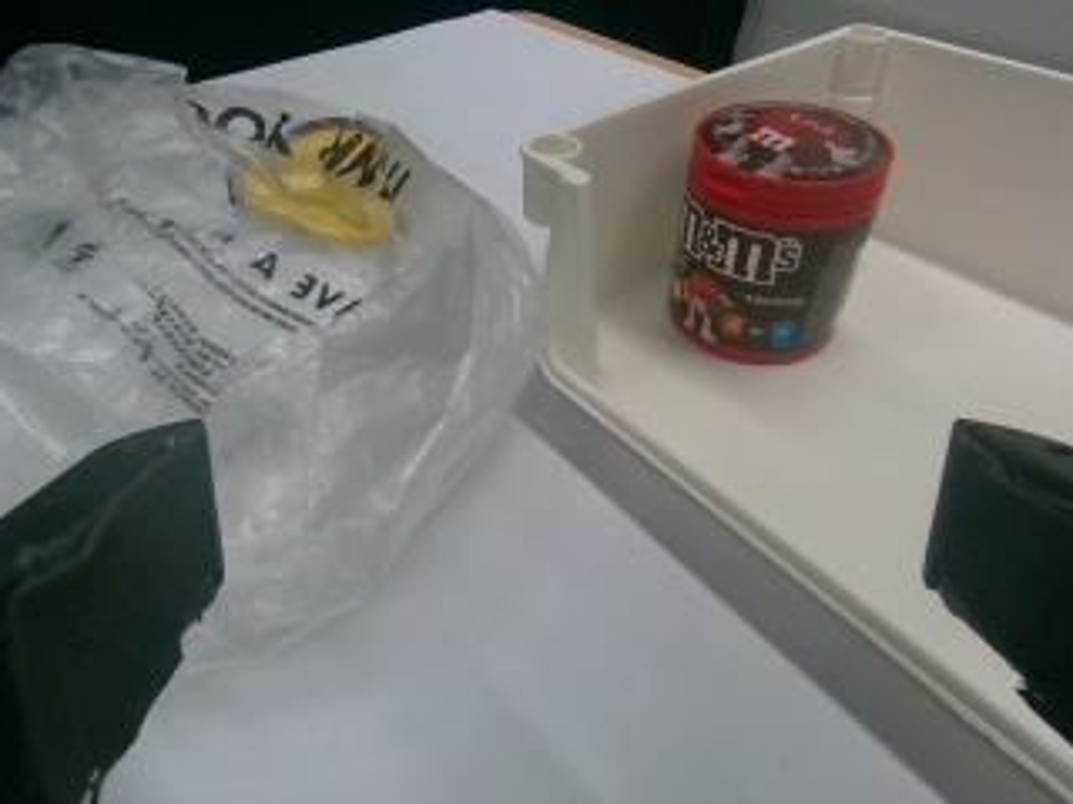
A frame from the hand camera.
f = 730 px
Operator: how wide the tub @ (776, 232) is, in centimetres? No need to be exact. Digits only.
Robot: 6
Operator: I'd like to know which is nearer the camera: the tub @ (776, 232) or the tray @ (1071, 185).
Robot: tub
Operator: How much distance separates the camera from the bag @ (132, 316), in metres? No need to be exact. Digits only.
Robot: 0.28
